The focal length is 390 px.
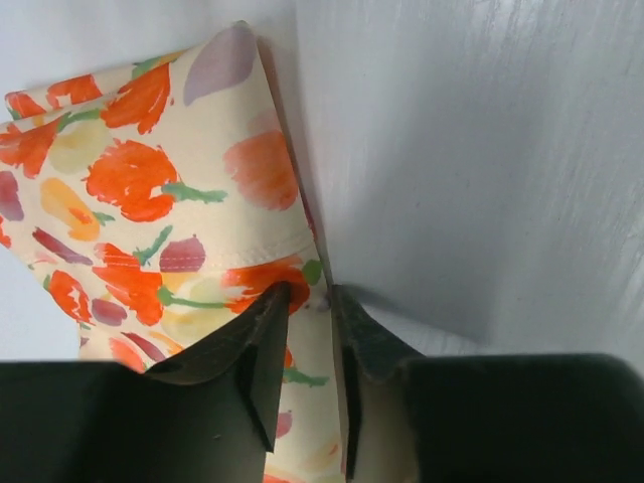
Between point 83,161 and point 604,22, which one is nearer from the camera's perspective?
point 604,22

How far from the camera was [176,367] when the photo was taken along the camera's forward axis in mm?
72

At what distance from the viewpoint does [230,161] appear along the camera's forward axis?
0.386 ft

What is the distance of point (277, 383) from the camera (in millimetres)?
114

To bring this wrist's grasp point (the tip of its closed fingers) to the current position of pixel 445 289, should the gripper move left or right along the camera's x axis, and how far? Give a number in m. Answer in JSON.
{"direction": "right", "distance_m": 0.045}

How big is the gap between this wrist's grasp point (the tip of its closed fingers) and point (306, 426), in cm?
5.4

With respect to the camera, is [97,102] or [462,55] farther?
[97,102]

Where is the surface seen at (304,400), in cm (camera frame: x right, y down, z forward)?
(-0.8, 5.9, 15.1)

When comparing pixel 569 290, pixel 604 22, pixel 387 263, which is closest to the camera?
pixel 604 22

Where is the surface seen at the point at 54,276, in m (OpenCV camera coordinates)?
(-0.133, 0.014, 0.192)

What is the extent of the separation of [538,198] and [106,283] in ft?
0.55

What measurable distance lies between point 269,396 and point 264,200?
58 millimetres

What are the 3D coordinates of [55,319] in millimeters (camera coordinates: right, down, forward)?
(-207, 56, 300)

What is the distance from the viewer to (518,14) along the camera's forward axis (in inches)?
3.62

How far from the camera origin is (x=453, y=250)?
12.1cm

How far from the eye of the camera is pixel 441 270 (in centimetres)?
12.5

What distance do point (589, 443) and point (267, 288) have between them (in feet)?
0.38

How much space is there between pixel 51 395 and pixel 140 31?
16.3 centimetres

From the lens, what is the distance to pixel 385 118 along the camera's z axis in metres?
0.12

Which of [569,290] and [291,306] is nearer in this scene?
[569,290]

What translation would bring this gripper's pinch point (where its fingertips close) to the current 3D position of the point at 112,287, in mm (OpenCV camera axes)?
(-85, 1, 17)

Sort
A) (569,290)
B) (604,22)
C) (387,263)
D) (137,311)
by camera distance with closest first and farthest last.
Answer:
(604,22)
(569,290)
(387,263)
(137,311)

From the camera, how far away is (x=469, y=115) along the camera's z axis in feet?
0.34

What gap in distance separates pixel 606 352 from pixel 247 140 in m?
0.12

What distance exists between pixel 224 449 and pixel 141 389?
0.103 ft

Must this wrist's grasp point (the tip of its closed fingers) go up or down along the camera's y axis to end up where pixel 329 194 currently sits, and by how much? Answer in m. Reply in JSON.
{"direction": "up", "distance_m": 0.034}

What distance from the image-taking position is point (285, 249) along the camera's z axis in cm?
13.0
